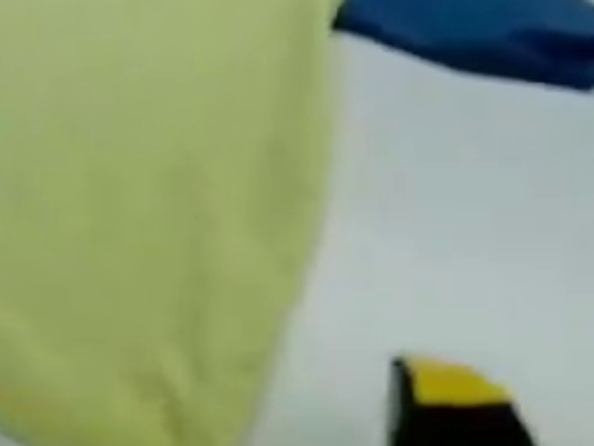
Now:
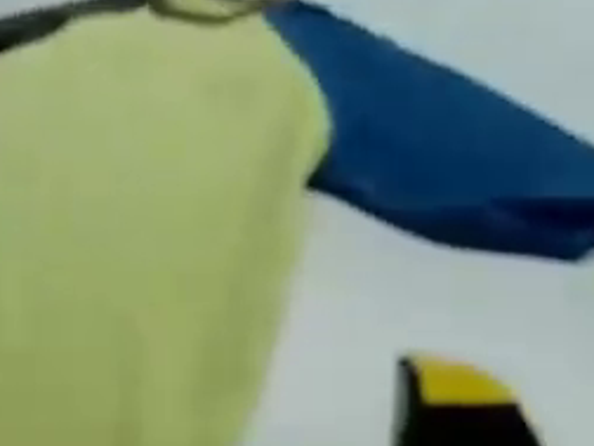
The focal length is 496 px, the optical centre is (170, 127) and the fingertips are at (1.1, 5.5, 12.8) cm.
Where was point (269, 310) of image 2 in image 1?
[316, 137]
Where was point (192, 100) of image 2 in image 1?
out of view
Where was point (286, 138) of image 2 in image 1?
out of view
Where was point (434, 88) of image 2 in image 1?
out of view
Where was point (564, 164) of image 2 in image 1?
[569, 10]
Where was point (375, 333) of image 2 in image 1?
[420, 152]
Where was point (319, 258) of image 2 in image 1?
[355, 87]
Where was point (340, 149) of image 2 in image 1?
out of view
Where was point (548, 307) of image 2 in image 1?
[567, 135]
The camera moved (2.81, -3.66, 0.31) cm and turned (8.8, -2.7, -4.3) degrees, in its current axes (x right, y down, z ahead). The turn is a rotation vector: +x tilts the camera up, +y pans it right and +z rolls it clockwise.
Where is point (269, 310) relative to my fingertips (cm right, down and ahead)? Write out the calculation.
In image 1: (316, 137)
Lens distortion: too large to triangulate
Depth ≈ 19.0 cm
Right of the camera ≈ 4.1 cm
Down from the camera ≈ 7.5 cm
Offset = (right, down, depth) − fingertips = (4.1, 7.5, 19.0) − (1.1, 5.5, 12.8) = (3.0, 2.0, 6.2) cm
Is that point where the fingertips would close? no
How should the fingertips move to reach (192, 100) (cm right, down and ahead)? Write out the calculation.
In image 1: out of view, so can't triangulate
Depth ≈ 31.6 cm
Right of the camera = (x − centre x) × depth ÷ focal length = (192 − 170) × 31.6 ÷ 496 = 1.4 cm
Down from the camera = (y − centre y) × depth ÷ focal length = (100 − 127) × 31.6 ÷ 496 = -1.7 cm
Offset = (right, down, depth) − fingertips = (1.4, -1.7, 31.6) − (1.1, 5.5, 12.8) = (0.3, -7.2, 18.8) cm
Is that point where the fingertips would close? no
